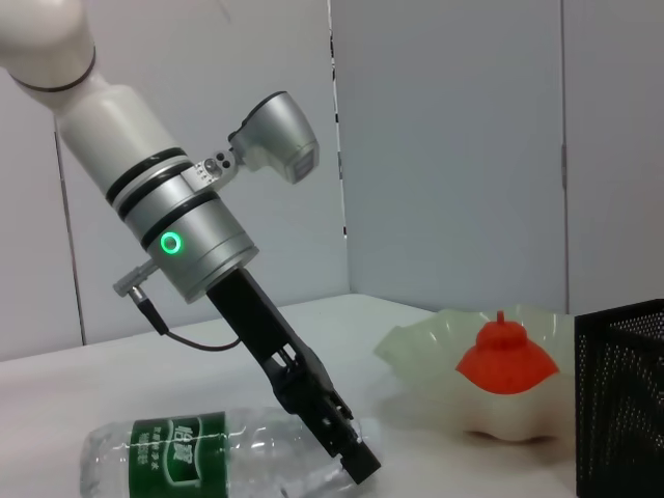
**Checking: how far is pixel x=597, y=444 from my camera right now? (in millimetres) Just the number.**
354

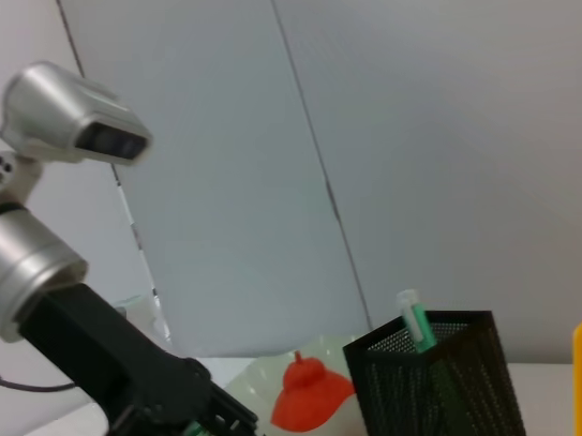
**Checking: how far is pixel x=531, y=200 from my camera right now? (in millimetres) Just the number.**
579

